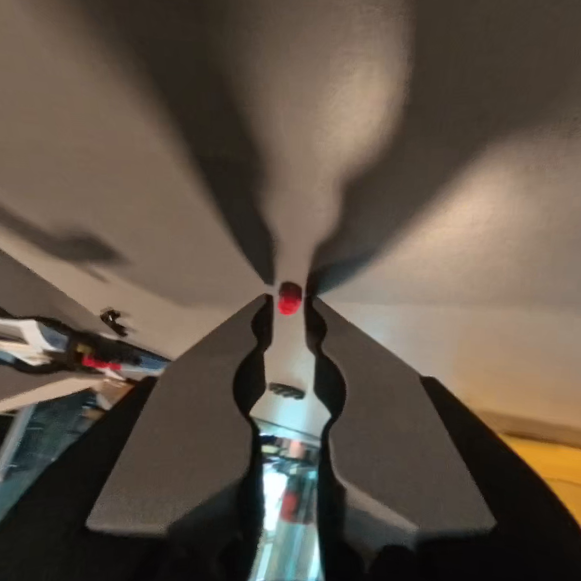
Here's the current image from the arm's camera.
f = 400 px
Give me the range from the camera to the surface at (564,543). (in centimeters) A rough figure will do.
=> 6 cm
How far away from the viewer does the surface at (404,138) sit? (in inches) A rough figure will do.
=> 3 in
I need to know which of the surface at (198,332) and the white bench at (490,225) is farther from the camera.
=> the surface at (198,332)
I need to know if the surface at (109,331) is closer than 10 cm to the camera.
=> no
